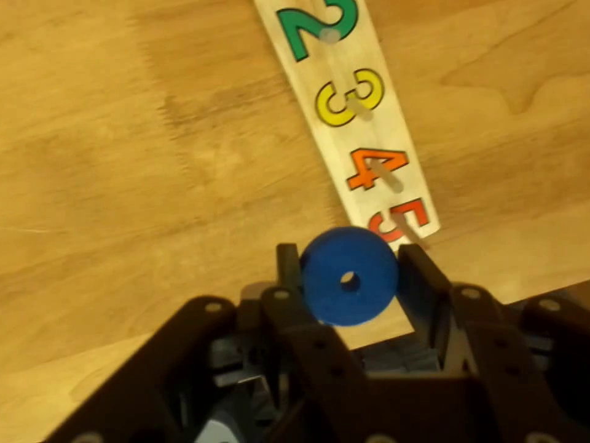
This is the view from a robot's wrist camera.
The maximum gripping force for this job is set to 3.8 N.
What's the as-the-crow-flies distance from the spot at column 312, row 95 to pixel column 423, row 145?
Approximately 8.0 cm.

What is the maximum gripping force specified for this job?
The maximum gripping force is 3.8 N.

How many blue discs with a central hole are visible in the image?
One blue disc

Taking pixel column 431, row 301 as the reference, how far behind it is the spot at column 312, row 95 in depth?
12.1 cm behind.

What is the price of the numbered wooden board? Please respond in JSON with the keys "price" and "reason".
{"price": null, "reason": "The price cannot be determined from the photo."}

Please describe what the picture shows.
A black gripper holds a blue disc with a hole in its centre above a wooden surface, near a pale wooden board with colourful numerals and upright pegs.

